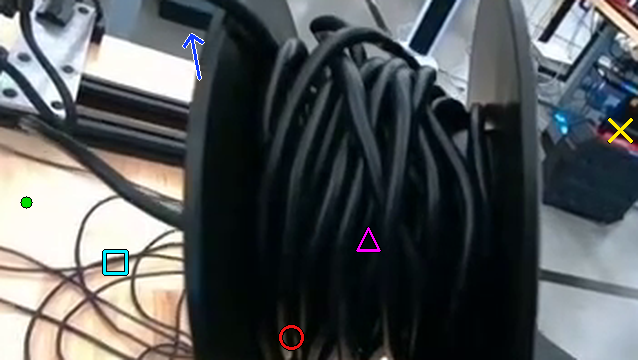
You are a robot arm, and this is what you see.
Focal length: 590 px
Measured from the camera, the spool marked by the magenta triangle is 8.1 centimetres away.
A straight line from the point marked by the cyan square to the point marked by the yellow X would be 275.0 centimetres long.
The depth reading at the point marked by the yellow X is 264.3 centimetres.
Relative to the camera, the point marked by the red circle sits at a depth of 8.7 centimetres.
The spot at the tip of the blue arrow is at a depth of 254.2 centimetres.
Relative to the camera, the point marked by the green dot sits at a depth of 43.1 centimetres.
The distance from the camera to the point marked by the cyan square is 41.6 centimetres.
